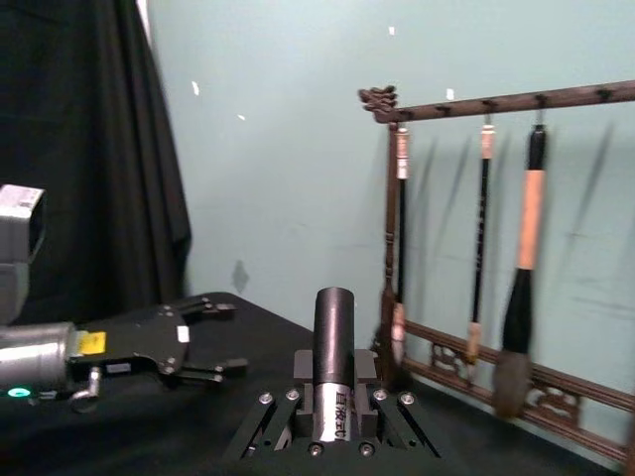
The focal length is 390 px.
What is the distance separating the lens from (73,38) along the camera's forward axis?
0.823m

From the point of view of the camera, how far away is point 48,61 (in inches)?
31.29

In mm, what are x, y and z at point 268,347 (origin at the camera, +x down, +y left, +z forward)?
(172, 73, 612)

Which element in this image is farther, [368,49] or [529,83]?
[368,49]

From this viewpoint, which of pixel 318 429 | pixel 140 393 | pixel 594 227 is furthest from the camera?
pixel 140 393

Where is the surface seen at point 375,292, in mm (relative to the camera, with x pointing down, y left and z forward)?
(76, -85, 555)

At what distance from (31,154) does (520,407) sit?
0.946 metres

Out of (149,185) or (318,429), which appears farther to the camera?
(149,185)

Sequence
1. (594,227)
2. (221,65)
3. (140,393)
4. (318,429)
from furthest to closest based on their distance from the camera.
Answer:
(221,65), (140,393), (594,227), (318,429)

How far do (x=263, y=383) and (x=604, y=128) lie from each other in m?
0.464

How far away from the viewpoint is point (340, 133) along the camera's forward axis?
1.843 ft

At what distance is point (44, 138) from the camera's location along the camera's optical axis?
807 mm

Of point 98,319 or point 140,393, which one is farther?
point 98,319

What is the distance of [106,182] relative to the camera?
2.930 feet

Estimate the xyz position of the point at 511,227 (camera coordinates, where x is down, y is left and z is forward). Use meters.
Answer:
(-0.011, -0.202, 0.400)

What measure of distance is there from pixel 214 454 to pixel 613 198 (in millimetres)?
442

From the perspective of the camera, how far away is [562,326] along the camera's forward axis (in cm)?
37.3

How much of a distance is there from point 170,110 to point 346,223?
0.630 metres

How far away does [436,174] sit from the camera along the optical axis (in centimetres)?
45.6

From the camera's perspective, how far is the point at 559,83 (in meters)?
0.353

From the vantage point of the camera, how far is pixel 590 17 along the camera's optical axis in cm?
32.9

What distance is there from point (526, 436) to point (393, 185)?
11.72 inches

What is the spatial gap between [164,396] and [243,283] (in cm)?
35.7
